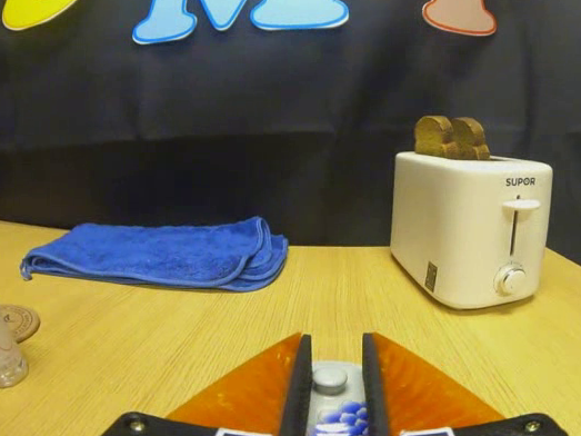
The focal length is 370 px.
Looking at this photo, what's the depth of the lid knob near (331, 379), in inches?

4.7in

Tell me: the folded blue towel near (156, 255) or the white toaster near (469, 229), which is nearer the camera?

The white toaster

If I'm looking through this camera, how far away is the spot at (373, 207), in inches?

21.4in

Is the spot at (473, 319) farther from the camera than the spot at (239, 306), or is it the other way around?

The spot at (239, 306)

